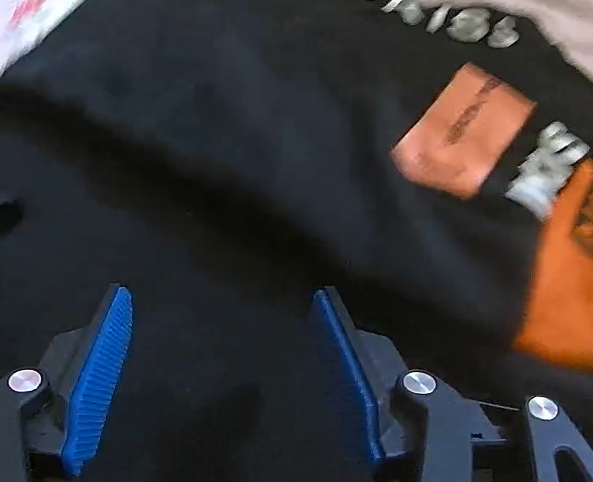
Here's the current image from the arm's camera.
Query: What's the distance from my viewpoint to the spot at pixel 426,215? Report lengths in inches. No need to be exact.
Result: Approximately 6 inches
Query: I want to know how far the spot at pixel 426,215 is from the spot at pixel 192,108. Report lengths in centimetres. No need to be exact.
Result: Approximately 10 centimetres
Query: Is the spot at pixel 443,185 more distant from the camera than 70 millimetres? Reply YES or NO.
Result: YES
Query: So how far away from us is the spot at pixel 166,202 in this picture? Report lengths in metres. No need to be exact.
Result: Approximately 0.17 metres
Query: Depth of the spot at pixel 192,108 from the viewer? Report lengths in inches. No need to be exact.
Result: Approximately 7 inches
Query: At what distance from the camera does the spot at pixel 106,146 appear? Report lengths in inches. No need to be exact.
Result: Approximately 7 inches
